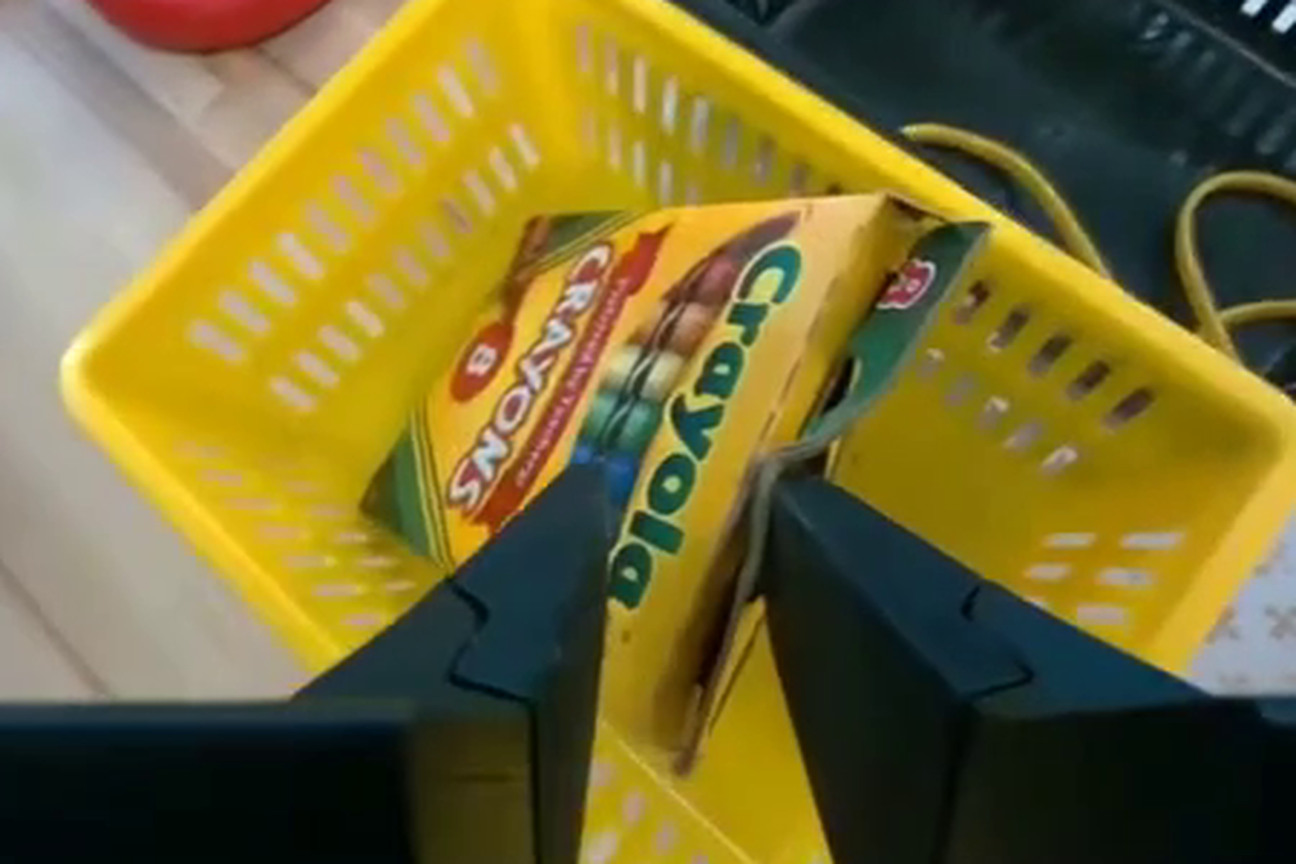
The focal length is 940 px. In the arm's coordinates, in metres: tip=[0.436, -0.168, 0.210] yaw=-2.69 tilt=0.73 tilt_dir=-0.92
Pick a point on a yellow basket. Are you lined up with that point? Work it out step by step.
Yellow basket: pixel (1081, 447)
Going straight down, the gripper lands at: (705, 522)
Gap right in the picture ≈ 0.061 m
Gap up in the picture ≈ 0.022 m
Picture right, in the arm's axes = (cos(yaw), sin(yaw)) = (cos(-2.69), sin(-2.69)) = (-0.900, -0.436)
Picture up, in the arm's axes = (-sin(yaw), cos(yaw)) = (0.436, -0.900)
Move = gap right × picture right + gap up × picture up = 0.061 × (-0.900, -0.436) + 0.022 × (0.436, -0.900) = (-0.045, -0.046) m
Target = tip + move = (0.436, -0.168) + (-0.045, -0.046) = (0.391, -0.214) m
Distance to move = √((-0.045)² + (-0.046)²) = 0.064 m
Lined up (within 0.02 m)? 0.064 ≥ 0.02, so no
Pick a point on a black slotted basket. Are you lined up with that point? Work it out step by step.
Black slotted basket: pixel (1176, 12)
Going straight down, the gripper lands at: (705, 522)
Gap right in the picture ≈ 0.102 m
Gap up in the picture ≈ 0.123 m
Picture right, in the arm's axes = (cos(yaw), sin(yaw)) = (cos(-2.69), sin(-2.69)) = (-0.900, -0.436)
Picture up, in the arm's axes = (-sin(yaw), cos(yaw)) = (0.436, -0.900)
Move = gap right × picture right + gap up × picture up = 0.102 × (-0.900, -0.436) + 0.123 × (0.436, -0.900) = (-0.038, -0.155) m
Target = tip + move = (0.436, -0.168) + (-0.038, -0.155) = (0.398, -0.323) m
Distance to move = √((-0.038)² + (-0.155)²) = 0.160 m
Lined up (within 0.02 m)? 0.160 ≥ 0.02, so no
